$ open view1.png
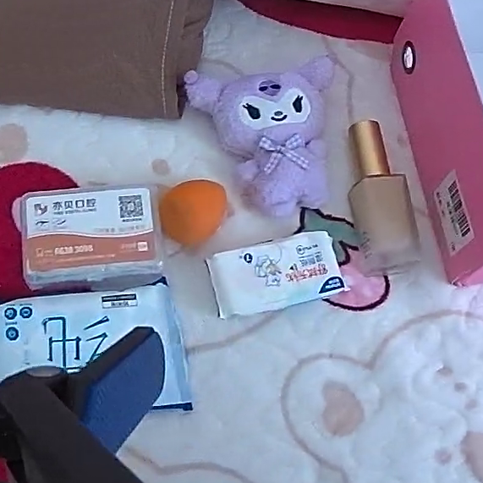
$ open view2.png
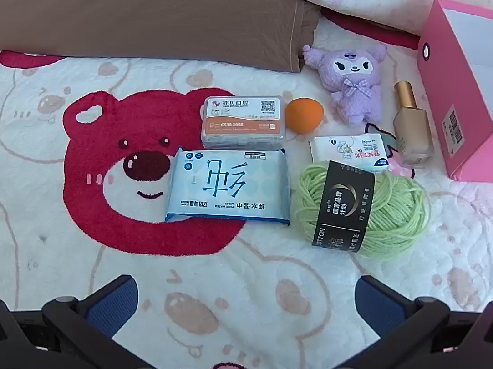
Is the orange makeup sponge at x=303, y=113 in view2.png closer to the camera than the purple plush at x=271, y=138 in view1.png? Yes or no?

yes

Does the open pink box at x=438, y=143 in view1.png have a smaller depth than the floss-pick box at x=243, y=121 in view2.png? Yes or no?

no

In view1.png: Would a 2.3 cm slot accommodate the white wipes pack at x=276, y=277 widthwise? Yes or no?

no

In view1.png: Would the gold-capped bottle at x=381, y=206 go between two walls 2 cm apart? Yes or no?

no

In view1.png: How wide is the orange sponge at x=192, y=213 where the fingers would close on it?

4.5 cm

